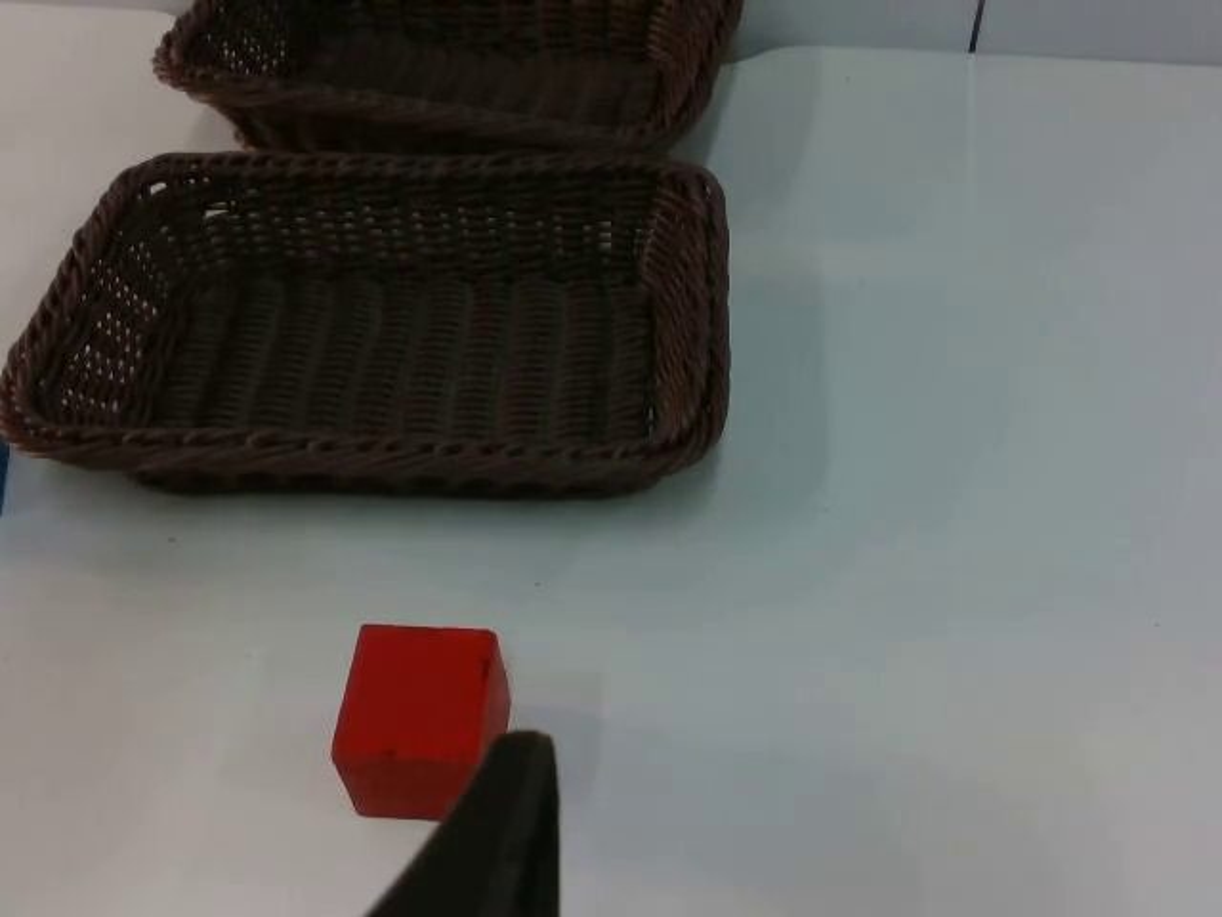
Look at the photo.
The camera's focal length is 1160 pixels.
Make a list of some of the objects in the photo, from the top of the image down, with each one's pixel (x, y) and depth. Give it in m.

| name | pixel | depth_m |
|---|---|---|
| brown wicker basket | [300, 75] | 0.695 |
| brown wicker basket | [529, 325] | 0.551 |
| red cube | [422, 707] | 0.381 |

